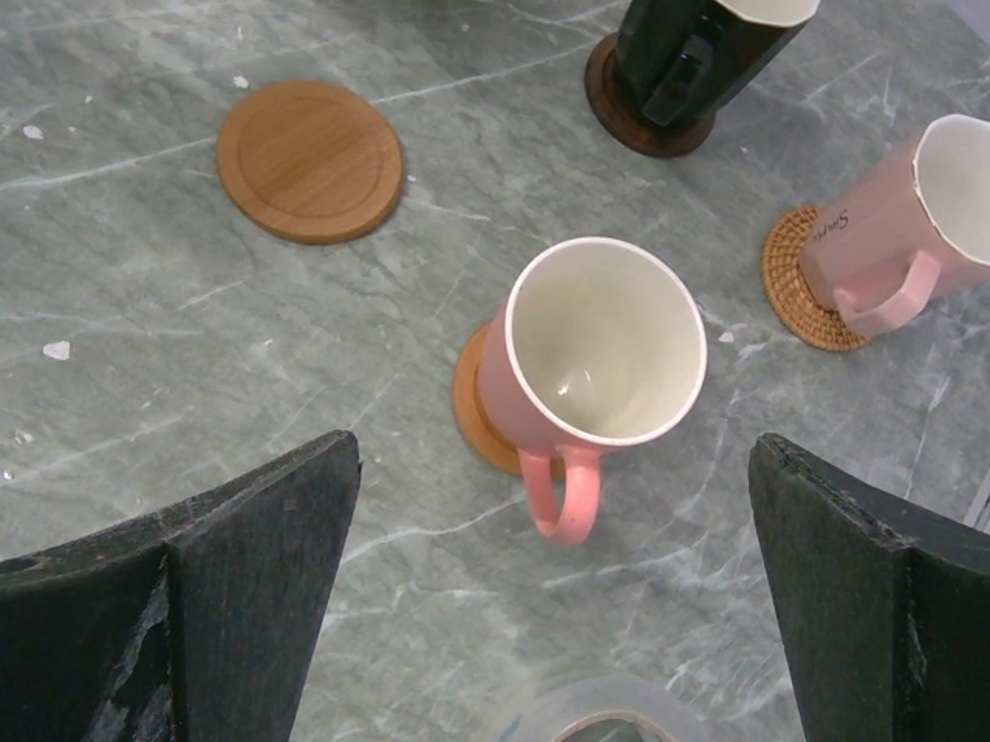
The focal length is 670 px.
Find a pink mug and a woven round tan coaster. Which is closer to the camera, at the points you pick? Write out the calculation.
Pink mug: pixel (868, 269), depth ≈ 35.6 cm
Woven round tan coaster: pixel (814, 323), depth ≈ 41.7 cm
Compare the depths: 35.6 < 41.7
Closer: pink mug
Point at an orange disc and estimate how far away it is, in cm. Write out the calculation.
Location: (308, 150)
Edges: (217, 162), (401, 162)
Apparent size = 401 - 217 = 184 px
Real size ≈ 8.8 cm
Depth = focal length · real size / apparent size = 670 · 8.8 / 184 = 32.0 cm
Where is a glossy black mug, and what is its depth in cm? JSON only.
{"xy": [695, 45], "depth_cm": 31.9}
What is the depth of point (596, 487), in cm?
25.0
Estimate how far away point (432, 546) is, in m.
0.319
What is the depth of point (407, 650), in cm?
30.5
